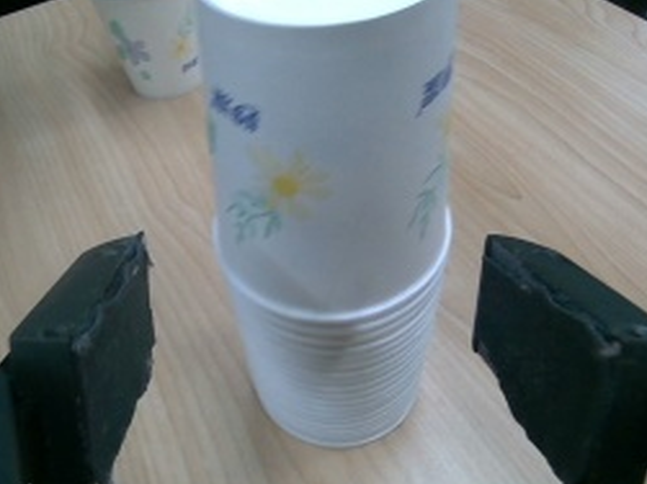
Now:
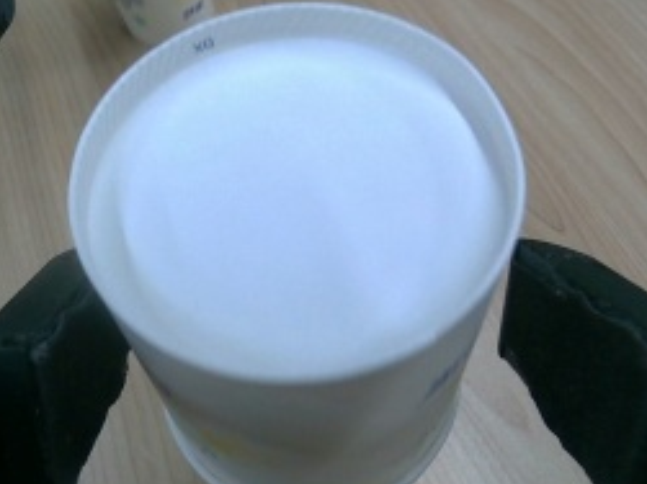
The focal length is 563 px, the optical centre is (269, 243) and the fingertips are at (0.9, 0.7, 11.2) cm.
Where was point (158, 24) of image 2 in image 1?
[161, 77]
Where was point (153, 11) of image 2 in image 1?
[157, 65]
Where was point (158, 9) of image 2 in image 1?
[162, 63]
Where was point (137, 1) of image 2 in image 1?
[145, 57]
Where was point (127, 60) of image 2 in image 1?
[135, 110]
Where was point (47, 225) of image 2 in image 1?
[74, 239]
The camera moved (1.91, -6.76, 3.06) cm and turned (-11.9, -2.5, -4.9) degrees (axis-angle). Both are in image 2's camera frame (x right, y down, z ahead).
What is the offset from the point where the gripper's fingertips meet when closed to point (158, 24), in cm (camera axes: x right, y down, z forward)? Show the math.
Same point in image 1: (161, 77)
Lens distortion: small
With the camera's turn undone = (161, 77) rotated by (11.9, 2.5, 4.9) degrees = (199, -67)
Disparity in y = -67 - 24 = -91 px
Pixels from centre = -67 - 243 = -310 px
Depth = (focal length * move down - pixels from centre * move ahead) / disparity = (563 * (-6.76) - (-310) * 3.06) / (-91) = (-3805.88 - (-948.6)) / (-91) = -2857.28 / (-91) = 31.4 cm
Right of the camera = (x - centre x) * depth / focal length = (158 - 269) * 31.4 / 563 = -6.2 cm
Down from the camera = (y - centre y) * depth / focal length = (24 - 243) * 31.4 / 563 = -12.2 cm
Offset = (right, down, depth) - fingertips = (-6.2, -12.2, 31.4) - (0.9, 0.7, 11.2) = (-7.1, -12.9, 20.2) cm
Between the fingers? no
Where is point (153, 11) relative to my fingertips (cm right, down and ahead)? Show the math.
Same point in image 1: (157, 65)
Lens distortion: small
With the camera's turn undone = (157, 65) rotated by (11.9, 2.5, 4.9) degrees = (195, -82)
Disparity in y = -82 - 11 = -93 px
Pixels from centre = -82 - 243 = -325 px
Depth = (focal length * move down - pixels from centre * move ahead) / disparity = (563 * (-6.76) - (-325) * 3.06) / (-93) = (-3805.88 - (-994.5)) / (-93) = -2811.38 / (-93) = 30.2 cm
Right of the camera = (x - centre x) * depth / focal length = (153 - 269) * 30.2 / 563 = -6.2 cm
Down from the camera = (y - centre y) * depth / focal length = (11 - 243) * 30.2 / 563 = -12.4 cm
Offset = (right, down, depth) - fingertips = (-6.2, -12.4, 30.2) - (0.9, 0.7, 11.2) = (-7.1, -13.1, 19.0) cm
Between the fingers? no
